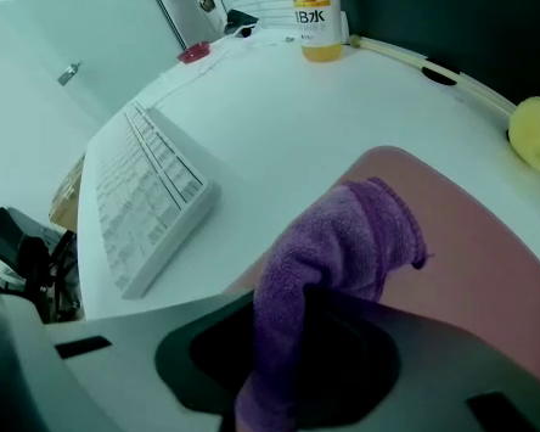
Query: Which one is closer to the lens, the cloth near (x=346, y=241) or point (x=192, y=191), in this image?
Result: cloth near (x=346, y=241)
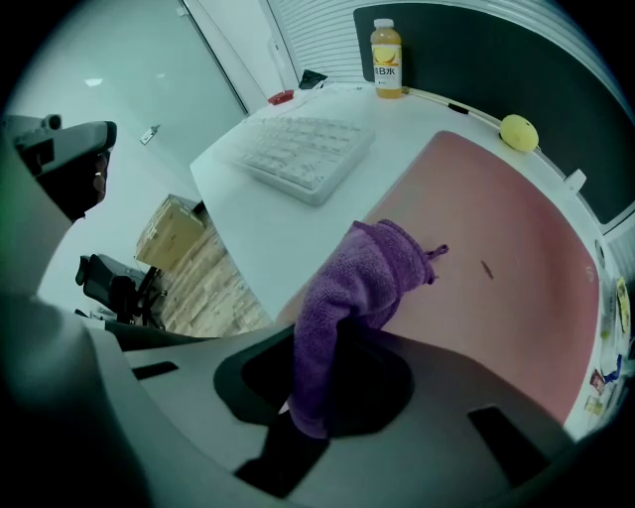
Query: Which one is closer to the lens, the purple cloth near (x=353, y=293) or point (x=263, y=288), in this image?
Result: purple cloth near (x=353, y=293)
